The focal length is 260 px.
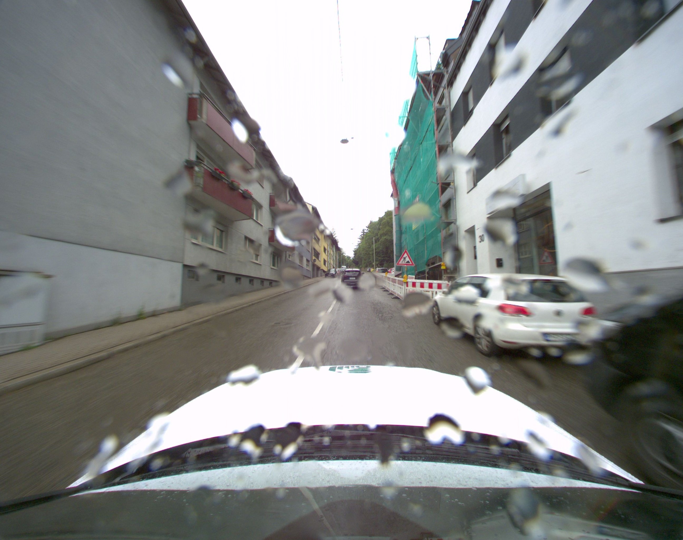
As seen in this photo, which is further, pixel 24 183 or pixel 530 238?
pixel 530 238

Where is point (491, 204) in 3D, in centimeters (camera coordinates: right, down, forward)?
(520, -228, 916)

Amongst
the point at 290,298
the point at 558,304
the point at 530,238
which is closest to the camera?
the point at 558,304

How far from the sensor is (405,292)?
16655 mm

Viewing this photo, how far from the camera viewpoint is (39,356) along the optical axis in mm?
4633

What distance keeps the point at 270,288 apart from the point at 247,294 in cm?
420

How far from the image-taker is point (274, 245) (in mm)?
20945

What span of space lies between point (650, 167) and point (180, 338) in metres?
10.3

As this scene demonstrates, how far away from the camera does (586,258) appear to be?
6037 mm

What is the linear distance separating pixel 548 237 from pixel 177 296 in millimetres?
12414

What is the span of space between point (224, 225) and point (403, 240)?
15.0 metres

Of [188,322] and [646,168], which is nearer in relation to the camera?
[646,168]

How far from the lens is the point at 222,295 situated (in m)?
12.8

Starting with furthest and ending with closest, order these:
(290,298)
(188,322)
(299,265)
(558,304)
(299,265), (290,298), (188,322), (558,304)

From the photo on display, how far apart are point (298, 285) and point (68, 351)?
62.5ft

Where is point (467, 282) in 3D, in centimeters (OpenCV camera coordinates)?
(259, 29, 544)

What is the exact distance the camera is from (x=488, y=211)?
938 centimetres

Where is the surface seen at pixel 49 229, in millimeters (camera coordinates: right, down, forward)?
(-6358, -815, 5474)

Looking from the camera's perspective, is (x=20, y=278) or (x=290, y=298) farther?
(x=290, y=298)

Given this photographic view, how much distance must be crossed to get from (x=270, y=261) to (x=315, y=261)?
762 inches

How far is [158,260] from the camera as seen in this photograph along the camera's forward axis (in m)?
8.50

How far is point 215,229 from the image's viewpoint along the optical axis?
41.3ft

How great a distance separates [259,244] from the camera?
1823 centimetres
